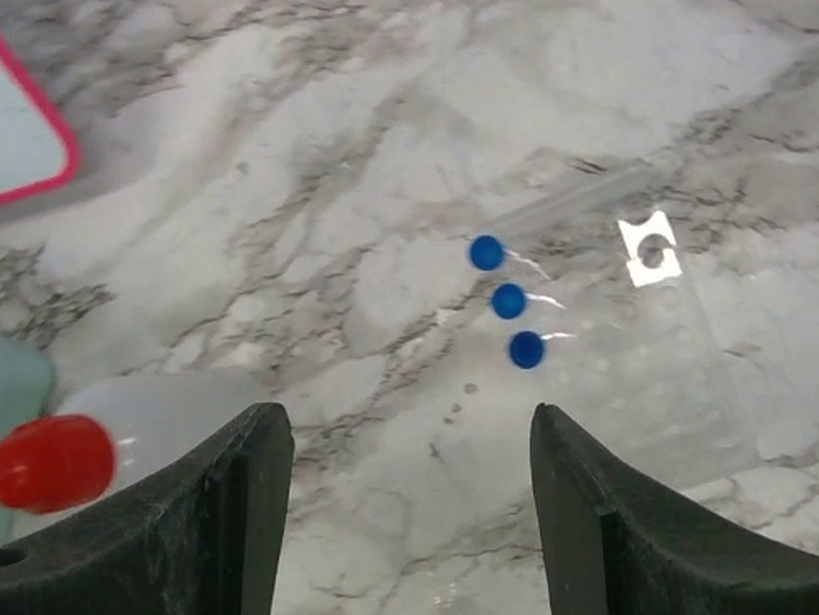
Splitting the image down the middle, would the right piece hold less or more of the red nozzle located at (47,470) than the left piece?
Less
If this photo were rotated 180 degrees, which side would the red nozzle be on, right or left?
Right
